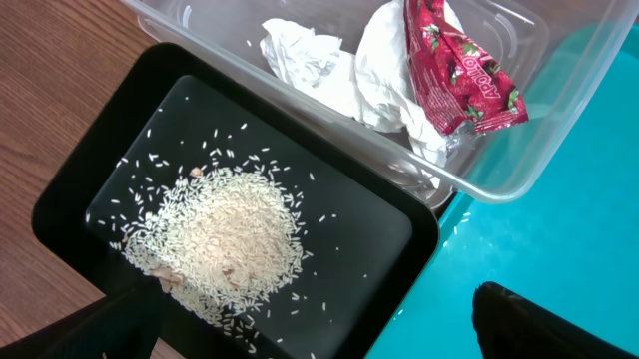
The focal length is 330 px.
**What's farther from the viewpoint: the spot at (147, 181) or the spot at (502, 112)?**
spot at (147, 181)

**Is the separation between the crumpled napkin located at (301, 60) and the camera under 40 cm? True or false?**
true

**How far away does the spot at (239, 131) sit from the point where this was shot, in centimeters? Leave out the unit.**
28.3

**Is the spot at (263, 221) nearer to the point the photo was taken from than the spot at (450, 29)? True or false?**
false

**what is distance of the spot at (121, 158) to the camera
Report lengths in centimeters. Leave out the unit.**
29.1

